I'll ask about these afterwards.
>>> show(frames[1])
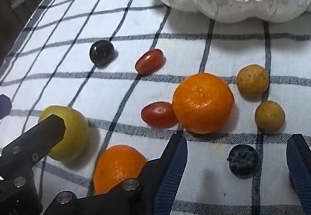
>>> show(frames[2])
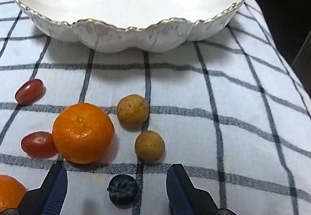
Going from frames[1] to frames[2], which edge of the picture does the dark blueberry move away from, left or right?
Right

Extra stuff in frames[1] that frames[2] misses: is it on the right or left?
Left

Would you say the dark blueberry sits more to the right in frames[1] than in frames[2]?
Yes

